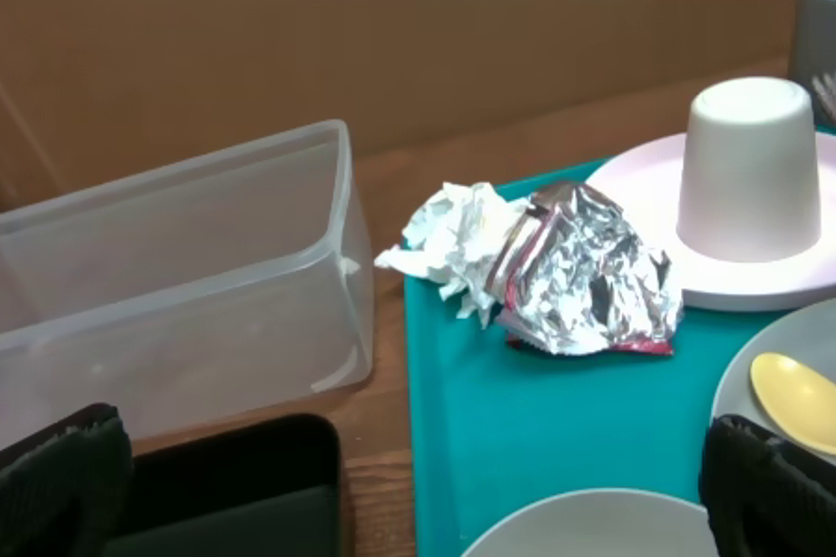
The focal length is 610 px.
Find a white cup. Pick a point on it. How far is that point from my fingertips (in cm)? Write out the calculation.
Where the fingertips would meet: at (412, 437), depth ≈ 9.5 cm
White cup: at (751, 166), depth ≈ 31.1 cm
Ahead = object depth − fingertip depth = 31.1 − 9.5 = 21.6 cm
Right of the fingertips ≈ 17.3 cm
Down from the fingertips ≈ -6.3 cm
Straight-line distance = √(ahead² + right² + down²) = √(21.6² + 17.3² + (-6.3)²) = 28.4 cm
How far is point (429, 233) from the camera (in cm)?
39.0
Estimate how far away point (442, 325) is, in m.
0.364
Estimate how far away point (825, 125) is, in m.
0.426
